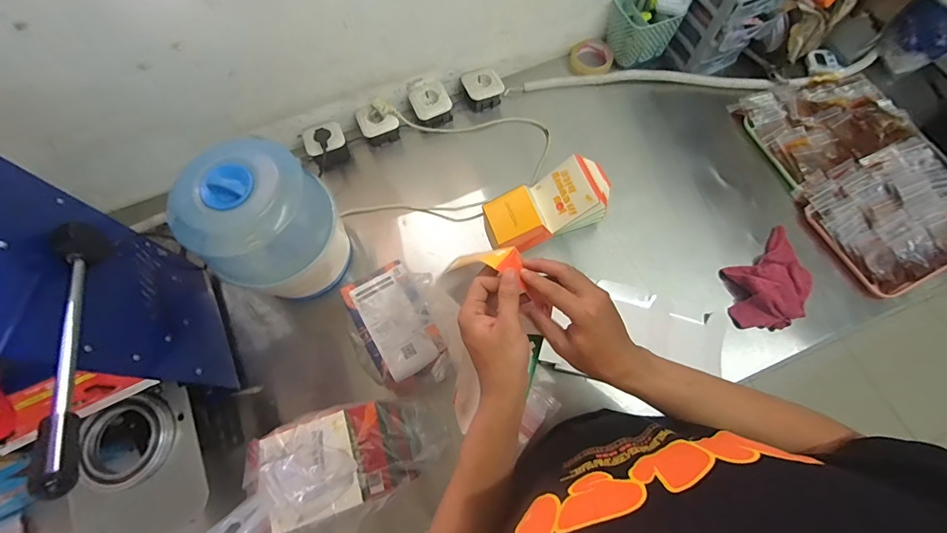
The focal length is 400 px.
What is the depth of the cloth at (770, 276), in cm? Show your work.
Opposite edges: (764, 247), (804, 316)
Actual size: about 15.1 cm
Size in pixels = sqrt((804 - 764)^2 + (316 - 247)^2) = 80 px
Depth = focal length * actual size / size in pixels = 400 * 15.1 / 80 = 75.5 cm
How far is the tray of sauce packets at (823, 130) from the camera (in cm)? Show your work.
Opposite edges: (729, 109), (918, 133)
Actual size: about 41.9 cm
Size in pixels = sqrt((918 - 729)^2 + (133 - 109)^2) = 191 px
Depth = focal length * actual size / size in pixels = 400 * 41.9 / 191 = 87.7 cm
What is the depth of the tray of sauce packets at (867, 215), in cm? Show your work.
Opposite edges: (890, 144), (889, 296)
Actual size: about 30.3 cm
Size in pixels = sqrt((890 - 889)^2 + (296 - 144)^2) = 152 px
Depth = focal length * actual size / size in pixels = 400 * 30.3 / 152 = 79.7 cm
